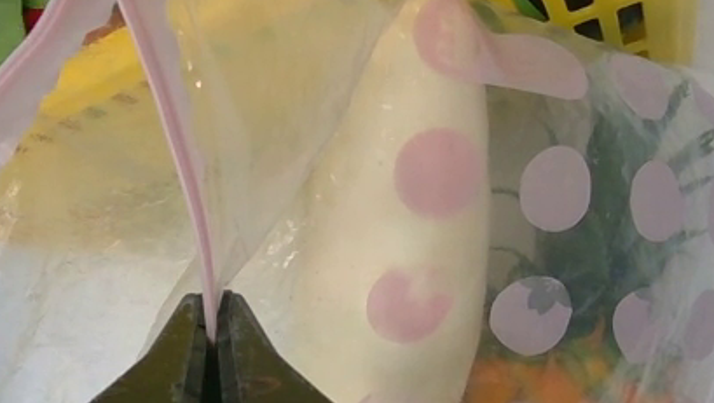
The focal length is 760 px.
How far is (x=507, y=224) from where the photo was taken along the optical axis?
0.688ft

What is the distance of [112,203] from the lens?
174mm

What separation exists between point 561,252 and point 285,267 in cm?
9.1

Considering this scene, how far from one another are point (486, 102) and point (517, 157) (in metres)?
0.020

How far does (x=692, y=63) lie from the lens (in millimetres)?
391

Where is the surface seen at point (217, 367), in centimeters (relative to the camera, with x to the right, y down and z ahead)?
(-2.0, 2.4, 10.7)

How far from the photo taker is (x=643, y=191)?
0.255 meters

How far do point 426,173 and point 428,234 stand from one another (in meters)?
0.014

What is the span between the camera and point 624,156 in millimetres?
247

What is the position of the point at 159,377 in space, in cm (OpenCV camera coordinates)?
(-2.6, 2.3, 9.7)

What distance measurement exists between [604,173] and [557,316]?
45 millimetres

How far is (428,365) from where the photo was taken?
7.33 inches

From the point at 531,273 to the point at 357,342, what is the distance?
6.5 centimetres

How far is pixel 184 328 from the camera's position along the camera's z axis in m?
0.118

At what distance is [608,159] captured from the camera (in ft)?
0.790

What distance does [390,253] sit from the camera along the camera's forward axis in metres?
0.180

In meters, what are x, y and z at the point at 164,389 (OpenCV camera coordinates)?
(-0.024, 0.024, 0.092)
